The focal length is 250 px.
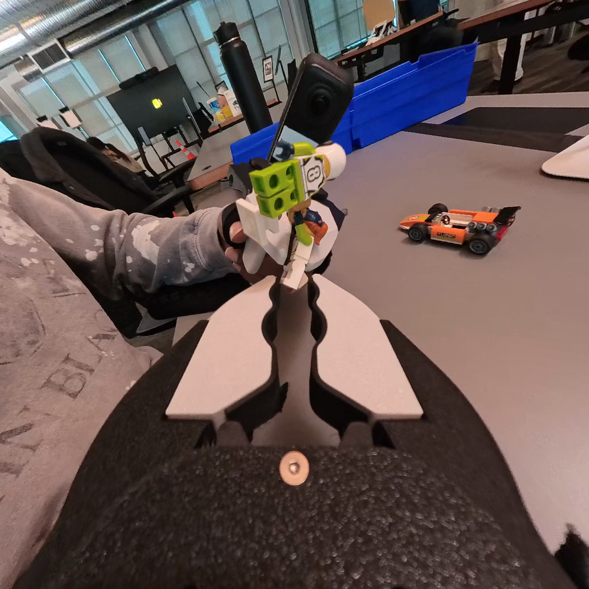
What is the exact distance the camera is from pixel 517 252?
233 mm

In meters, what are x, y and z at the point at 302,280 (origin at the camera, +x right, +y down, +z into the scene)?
(0.004, -0.008, 0.133)

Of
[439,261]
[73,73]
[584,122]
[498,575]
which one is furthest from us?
[73,73]

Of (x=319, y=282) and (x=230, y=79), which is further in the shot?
(x=230, y=79)

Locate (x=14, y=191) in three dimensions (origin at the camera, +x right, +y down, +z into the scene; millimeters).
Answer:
(-309, -114, 273)

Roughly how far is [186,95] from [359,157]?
580.3cm

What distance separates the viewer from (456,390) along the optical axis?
0.069 metres

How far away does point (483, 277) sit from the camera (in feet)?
0.742

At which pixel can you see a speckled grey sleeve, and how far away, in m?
(143,242), 0.324 m

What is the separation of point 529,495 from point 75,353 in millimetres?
347

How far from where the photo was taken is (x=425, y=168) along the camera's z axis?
1.374 ft

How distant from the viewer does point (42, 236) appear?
11.37 inches

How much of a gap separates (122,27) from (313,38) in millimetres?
3477

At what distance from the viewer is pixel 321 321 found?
0.095 metres

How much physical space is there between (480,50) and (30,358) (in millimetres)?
5371

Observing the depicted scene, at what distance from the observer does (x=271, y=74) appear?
4.042 m

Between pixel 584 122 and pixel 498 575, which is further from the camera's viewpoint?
pixel 584 122

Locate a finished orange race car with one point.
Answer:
(459,228)

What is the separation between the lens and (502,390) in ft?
0.528
